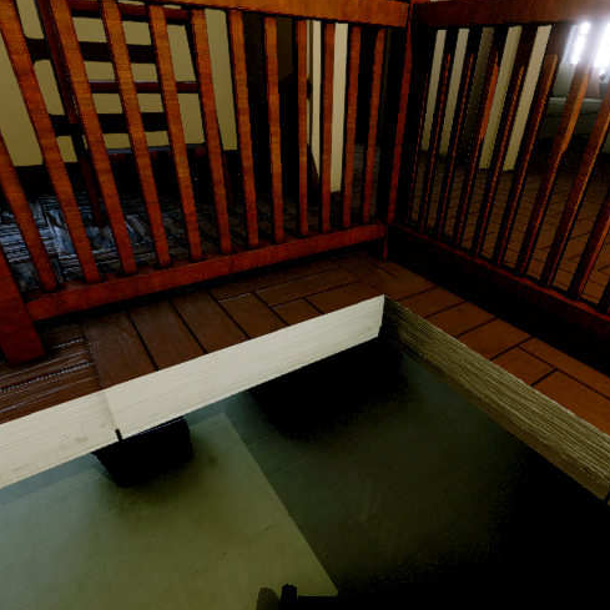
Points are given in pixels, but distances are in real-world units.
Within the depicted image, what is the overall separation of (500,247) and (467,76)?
0.56 meters

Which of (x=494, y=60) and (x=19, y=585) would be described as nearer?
(x=494, y=60)

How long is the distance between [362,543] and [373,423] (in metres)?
1.50

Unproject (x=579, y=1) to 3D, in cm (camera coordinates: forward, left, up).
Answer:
(95, -67, 73)

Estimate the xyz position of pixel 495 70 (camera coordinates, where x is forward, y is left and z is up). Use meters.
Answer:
(1.19, -0.58, 0.70)

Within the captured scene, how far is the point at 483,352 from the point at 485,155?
115 inches

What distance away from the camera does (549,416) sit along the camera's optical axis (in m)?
1.05

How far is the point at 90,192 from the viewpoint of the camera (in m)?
2.11

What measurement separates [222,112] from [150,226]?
6.64 ft

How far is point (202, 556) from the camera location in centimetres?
357

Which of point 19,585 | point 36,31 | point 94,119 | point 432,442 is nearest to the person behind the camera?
point 94,119

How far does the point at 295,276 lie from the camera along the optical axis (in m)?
1.69

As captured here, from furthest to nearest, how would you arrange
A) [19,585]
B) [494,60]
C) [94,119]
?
[19,585] → [494,60] → [94,119]

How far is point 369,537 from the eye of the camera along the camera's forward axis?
12.0 ft

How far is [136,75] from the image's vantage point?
2.61m

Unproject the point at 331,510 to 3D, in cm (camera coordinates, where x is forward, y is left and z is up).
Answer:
(390, -28, -207)

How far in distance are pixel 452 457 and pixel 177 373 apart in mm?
4114

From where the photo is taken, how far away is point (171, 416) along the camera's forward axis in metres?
1.27

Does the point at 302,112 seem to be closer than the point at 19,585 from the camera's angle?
Yes

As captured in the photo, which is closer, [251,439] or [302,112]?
[302,112]

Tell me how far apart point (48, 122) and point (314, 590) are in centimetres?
371

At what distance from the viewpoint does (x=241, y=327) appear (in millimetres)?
1361

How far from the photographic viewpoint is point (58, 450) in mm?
1117
